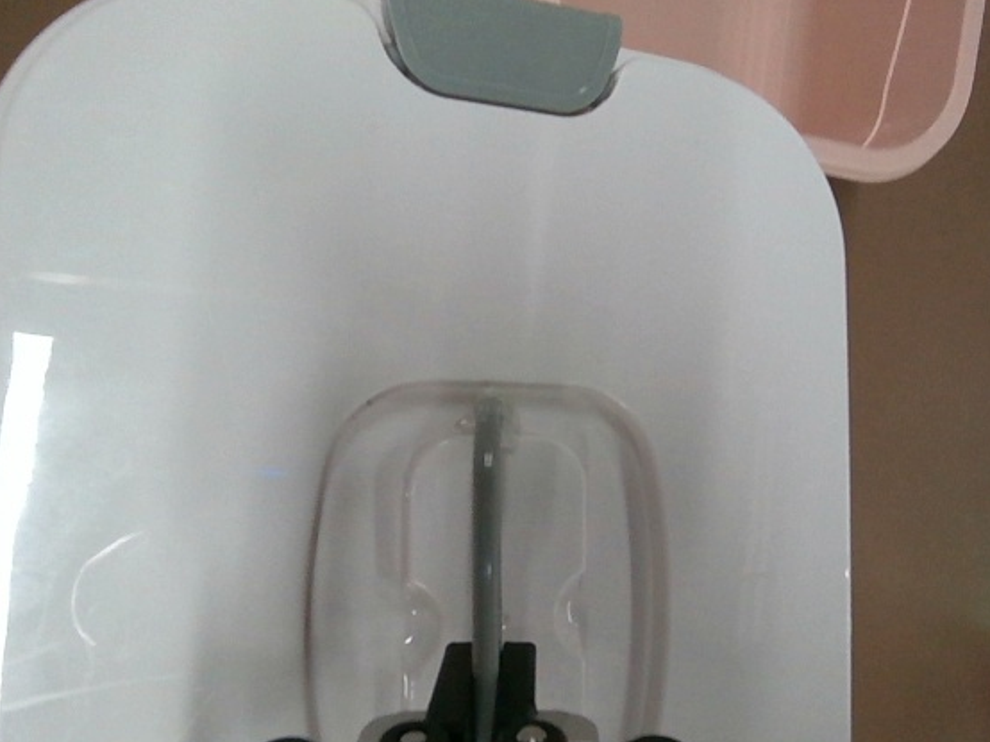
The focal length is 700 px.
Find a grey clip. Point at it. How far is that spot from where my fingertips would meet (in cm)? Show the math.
Where the fingertips would meet: pixel (487, 684), depth ≈ 16.4 cm
Grey clip: pixel (472, 43), depth ≈ 19.9 cm
Forward = object depth - fingertip depth = 19.9 - 16.4 = 3.5 cm
Right of the fingertips ≈ -0.7 cm
Down from the fingertips ≈ -17.2 cm
Straight-line distance = √(forward² + right² + down²) = √(3.5² + (-0.7)² + (-17.2)²) = 17.6 cm
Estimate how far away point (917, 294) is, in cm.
50.9
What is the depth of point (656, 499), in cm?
21.7
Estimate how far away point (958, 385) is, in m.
0.526
